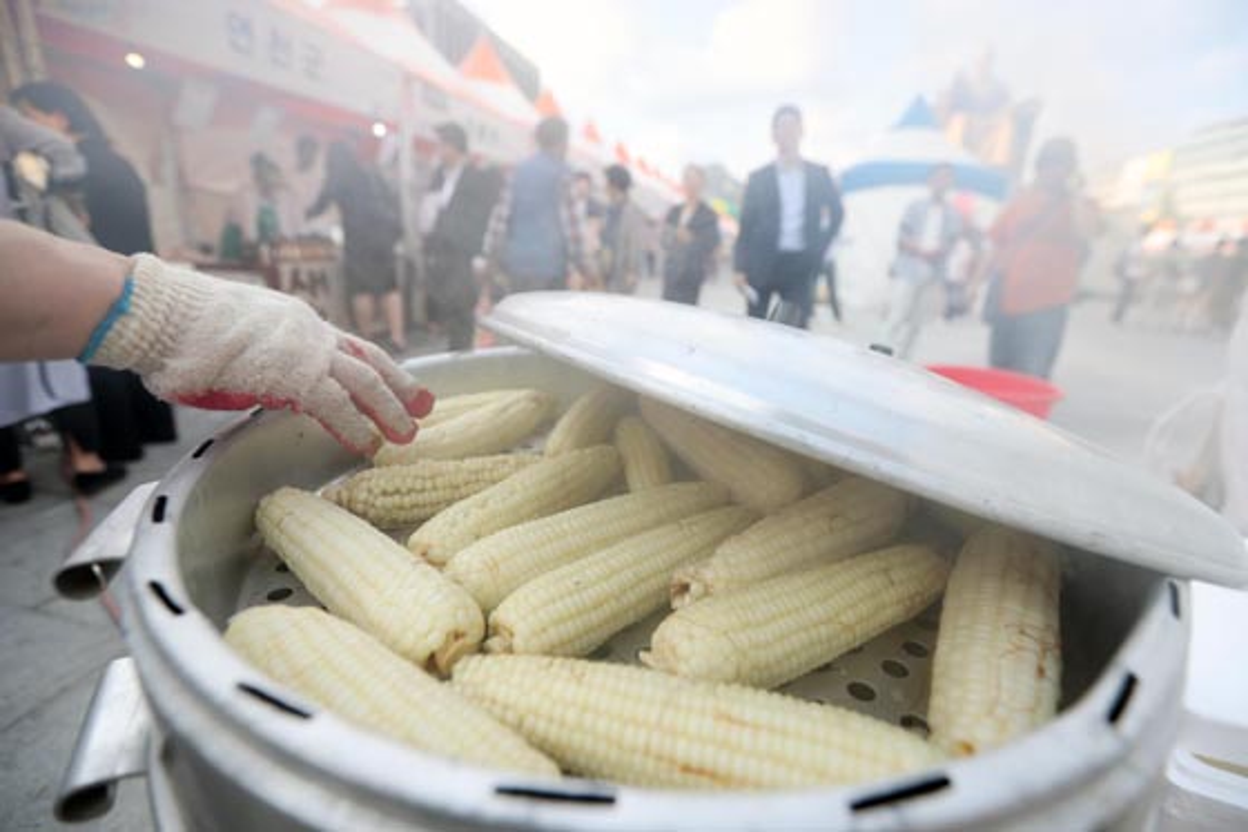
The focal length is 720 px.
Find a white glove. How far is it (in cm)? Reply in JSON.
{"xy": [252, 353], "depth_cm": 43.5}
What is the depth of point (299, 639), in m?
0.363
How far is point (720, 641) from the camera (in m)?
0.389
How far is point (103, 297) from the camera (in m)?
0.396
